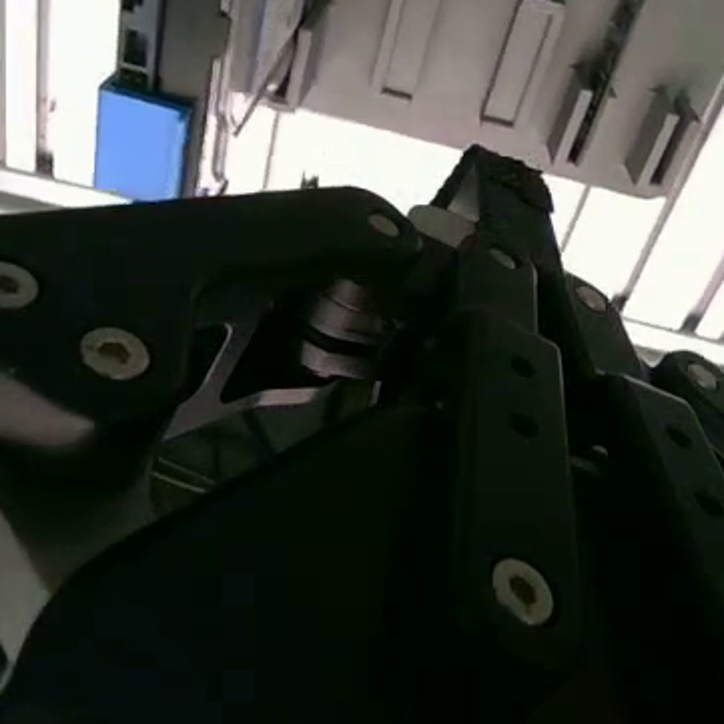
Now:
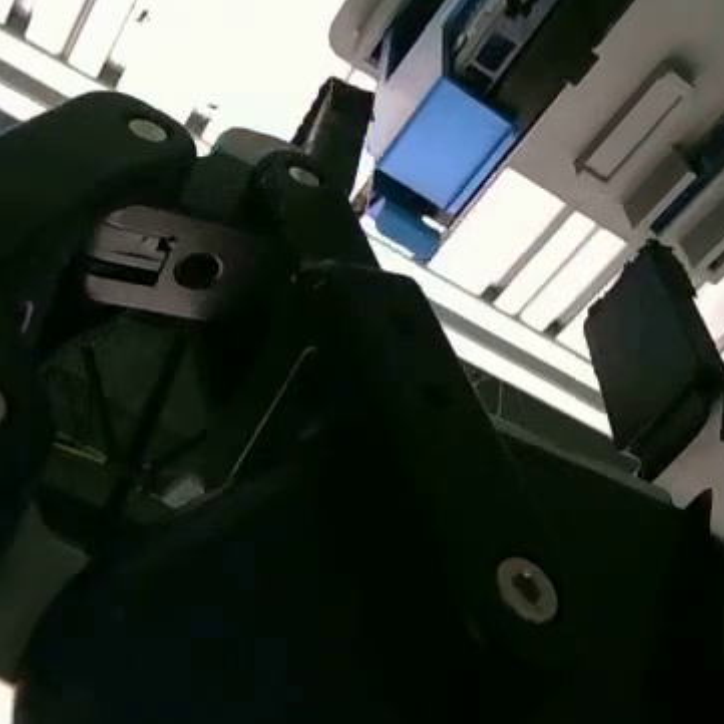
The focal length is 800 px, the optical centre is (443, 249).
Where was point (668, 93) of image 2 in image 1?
[536, 18]
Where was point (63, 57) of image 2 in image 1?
[2, 163]
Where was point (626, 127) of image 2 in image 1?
[509, 65]
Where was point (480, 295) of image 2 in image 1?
hidden
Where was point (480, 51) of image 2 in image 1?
[124, 49]
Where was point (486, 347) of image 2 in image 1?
hidden
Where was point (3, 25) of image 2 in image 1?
out of view
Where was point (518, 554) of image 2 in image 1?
on the gripper
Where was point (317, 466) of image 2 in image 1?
on the gripper
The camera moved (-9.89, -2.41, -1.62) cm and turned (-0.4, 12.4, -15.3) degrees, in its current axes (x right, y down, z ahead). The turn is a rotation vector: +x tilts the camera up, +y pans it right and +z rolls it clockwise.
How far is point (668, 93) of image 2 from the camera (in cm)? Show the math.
Match in image 1: (536, 18)
Lens distortion: small
Corrected for the turn = (536, 18) rotated by (0.4, -12.4, 15.3) degrees = (422, 24)
Parallax in x = 422 − 668 = -246 px
Pixels from centre = 422 − 443 = -21 px
Depth = (focal length × move right − pixels from centre × move ahead) / parallax = (800 × (-9.89) − (-21) × (-1.62)) / (-246) = (-7912 − 34.02) / (-246) = -7946.02 / (-246) = 32.3 cm
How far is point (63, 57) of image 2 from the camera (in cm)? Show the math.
Match in image 1: (2, 163)
Lens distortion: small
Corrected for the turn = (2, 163) rotated by (0.4, -12.4, 15.3) degrees = (-209, -14)
Parallax in x = -209 − 63 = -272 px
Pixels from centre = -209 − 443 = -652 px
Depth = (focal length × move right − pixels from centre × move ahead) / parallax = (800 × (-9.89) − (-652) × (-1.62)) / (-272) = (-7912 − 1056.24) / (-272) = -8968.24 / (-272) = 33.0 cm
